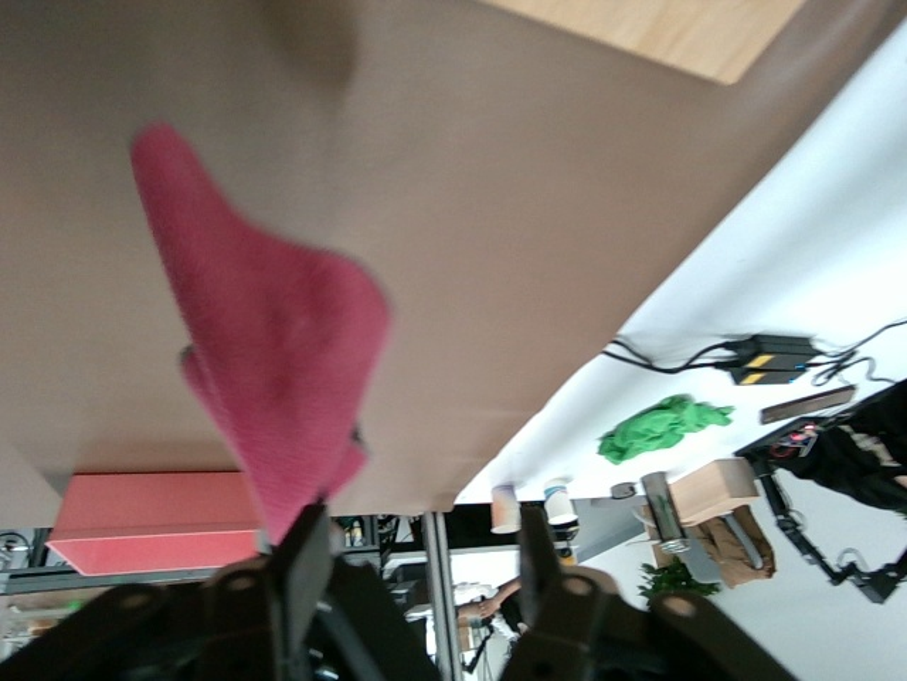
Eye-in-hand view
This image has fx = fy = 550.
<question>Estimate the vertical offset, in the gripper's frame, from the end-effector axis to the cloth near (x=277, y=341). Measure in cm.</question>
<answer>up by 5.7 centimetres</answer>
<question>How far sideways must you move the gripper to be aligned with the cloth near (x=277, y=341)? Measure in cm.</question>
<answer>left by 7.3 centimetres</answer>
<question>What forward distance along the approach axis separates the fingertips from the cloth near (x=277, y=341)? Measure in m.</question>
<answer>0.094 metres</answer>
